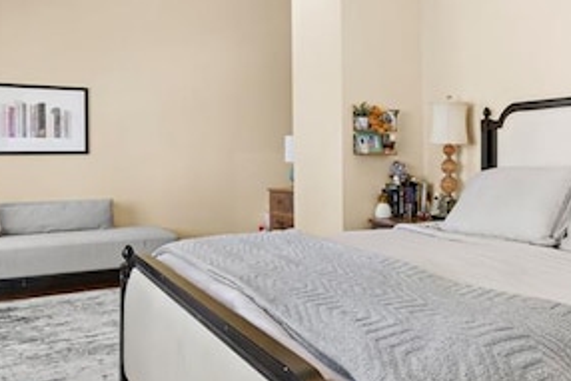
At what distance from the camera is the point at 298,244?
2456 mm

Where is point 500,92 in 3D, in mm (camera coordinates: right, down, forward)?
(1234, -563, 3466)

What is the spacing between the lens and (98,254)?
5.68m

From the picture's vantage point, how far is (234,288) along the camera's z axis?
1.87 meters

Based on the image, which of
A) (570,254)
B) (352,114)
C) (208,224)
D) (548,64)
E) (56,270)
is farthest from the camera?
(208,224)

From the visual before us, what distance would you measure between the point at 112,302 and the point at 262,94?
110 inches

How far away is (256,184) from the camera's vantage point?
22.8 feet

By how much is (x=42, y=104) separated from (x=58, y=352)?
3.04 m

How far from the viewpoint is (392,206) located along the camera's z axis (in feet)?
13.2

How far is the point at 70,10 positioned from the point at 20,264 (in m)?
2.38

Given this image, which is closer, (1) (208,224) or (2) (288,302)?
(2) (288,302)

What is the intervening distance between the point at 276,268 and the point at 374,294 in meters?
0.49

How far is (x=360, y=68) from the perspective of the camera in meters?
4.00

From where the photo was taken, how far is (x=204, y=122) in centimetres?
674

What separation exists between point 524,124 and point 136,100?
4.26 m

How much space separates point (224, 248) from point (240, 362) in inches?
39.1

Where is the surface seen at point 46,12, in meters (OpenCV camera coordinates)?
(-2.11, -1.63, 6.16)

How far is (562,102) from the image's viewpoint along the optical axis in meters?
2.99

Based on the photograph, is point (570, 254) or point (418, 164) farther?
point (418, 164)

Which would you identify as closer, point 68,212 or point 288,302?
point 288,302

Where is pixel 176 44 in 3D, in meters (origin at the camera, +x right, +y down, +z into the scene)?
(-1.05, -1.47, 6.60)

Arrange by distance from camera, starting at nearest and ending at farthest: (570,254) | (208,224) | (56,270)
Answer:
(570,254)
(56,270)
(208,224)

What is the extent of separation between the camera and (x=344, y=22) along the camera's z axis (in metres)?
3.96
